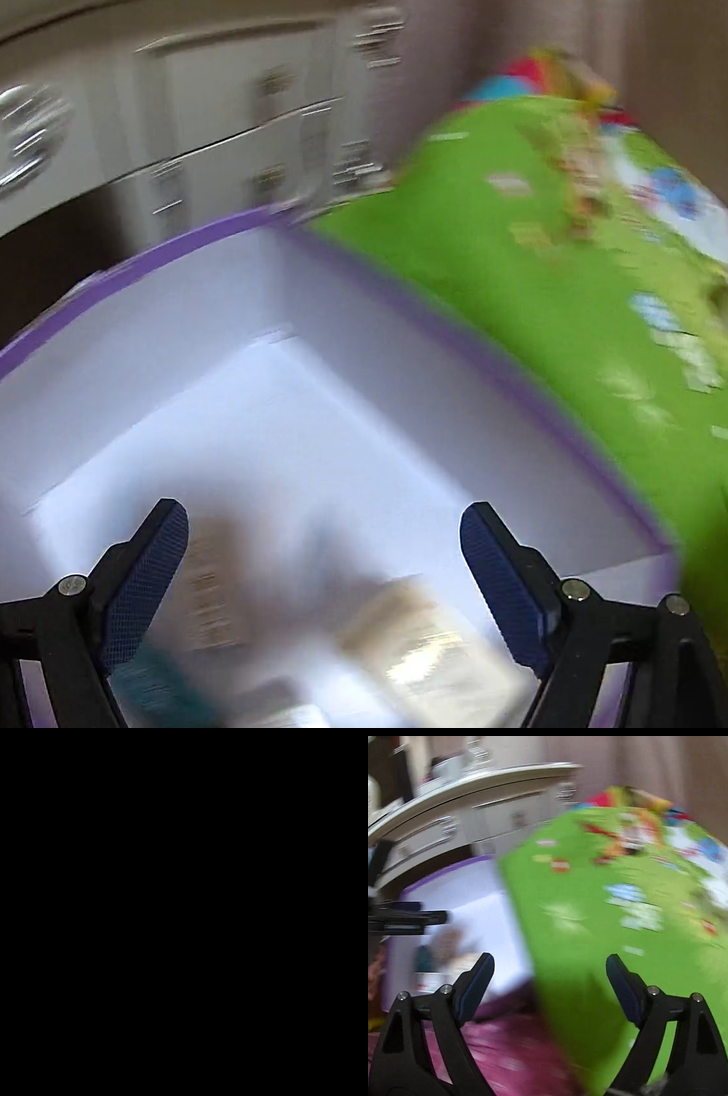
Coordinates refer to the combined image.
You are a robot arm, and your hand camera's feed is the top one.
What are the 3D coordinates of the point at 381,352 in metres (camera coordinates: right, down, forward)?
(0.010, -0.007, 0.237)

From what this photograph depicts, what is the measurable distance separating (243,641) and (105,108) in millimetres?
370

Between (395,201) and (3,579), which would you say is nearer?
(3,579)

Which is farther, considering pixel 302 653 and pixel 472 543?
pixel 302 653

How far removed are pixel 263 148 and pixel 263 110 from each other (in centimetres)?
4.2

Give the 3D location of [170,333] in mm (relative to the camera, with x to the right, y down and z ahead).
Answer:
(-122, -21, 233)

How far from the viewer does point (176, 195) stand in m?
0.305

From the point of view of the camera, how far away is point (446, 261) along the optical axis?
0.656 ft

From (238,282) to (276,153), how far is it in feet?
0.668

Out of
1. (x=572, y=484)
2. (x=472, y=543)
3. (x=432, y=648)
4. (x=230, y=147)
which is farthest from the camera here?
(x=230, y=147)

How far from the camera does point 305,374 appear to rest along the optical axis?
0.294 metres

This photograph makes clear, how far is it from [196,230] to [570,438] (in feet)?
0.740

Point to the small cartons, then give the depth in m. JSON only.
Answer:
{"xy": [429, 663], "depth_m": 0.151}

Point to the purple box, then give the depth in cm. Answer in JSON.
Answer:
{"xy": [172, 249], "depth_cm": 20.3}

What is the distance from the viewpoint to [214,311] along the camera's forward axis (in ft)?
0.827

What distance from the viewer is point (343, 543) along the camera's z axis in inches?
8.92

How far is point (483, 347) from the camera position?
0.183 meters

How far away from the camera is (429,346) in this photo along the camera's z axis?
20.5 cm

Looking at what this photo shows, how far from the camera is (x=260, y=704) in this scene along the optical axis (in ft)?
0.508
